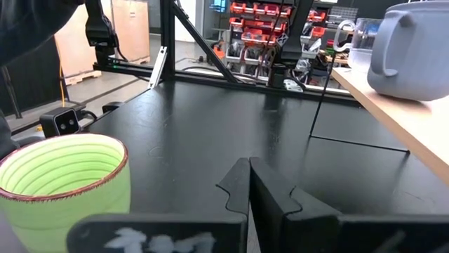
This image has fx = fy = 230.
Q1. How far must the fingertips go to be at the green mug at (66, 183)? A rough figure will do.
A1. 19 centimetres

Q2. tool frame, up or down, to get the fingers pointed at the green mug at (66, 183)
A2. down

